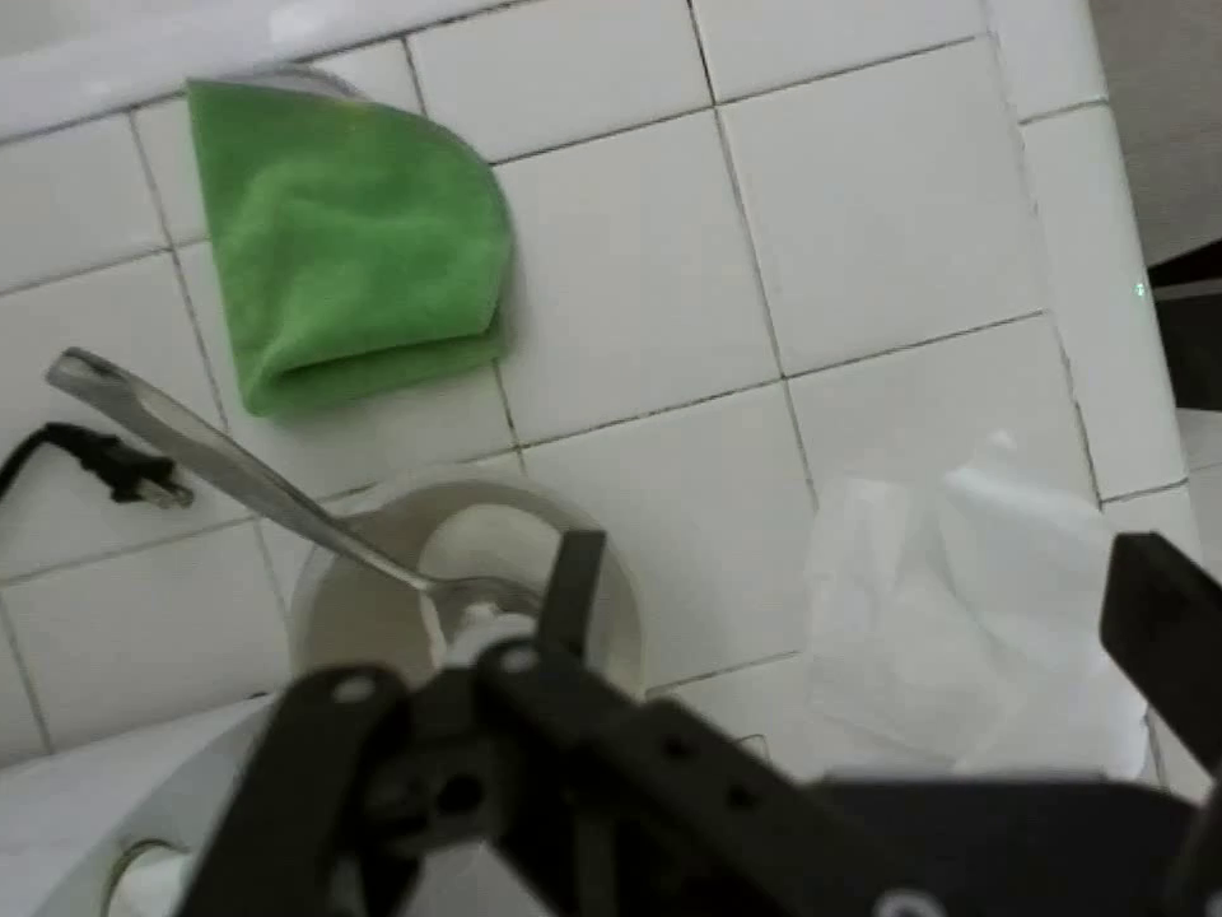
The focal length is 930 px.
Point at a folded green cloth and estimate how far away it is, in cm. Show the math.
Position in the image: (357, 242)
Edges: (337, 95), (386, 393)
Size in pixels = √((386 − 337)² + (393 − 95)²) = 302 px
Physical size ≈ 11.6 cm
Depth = focal length × physical size / size in pixels = 930 × 11.6 / 302 = 35.7 cm
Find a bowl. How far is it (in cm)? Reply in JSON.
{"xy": [331, 624], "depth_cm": 33.8}
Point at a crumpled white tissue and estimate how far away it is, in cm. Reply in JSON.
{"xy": [948, 611], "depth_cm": 34.3}
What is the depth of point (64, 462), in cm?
38.1
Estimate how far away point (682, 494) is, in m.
0.383
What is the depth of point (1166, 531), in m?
0.384
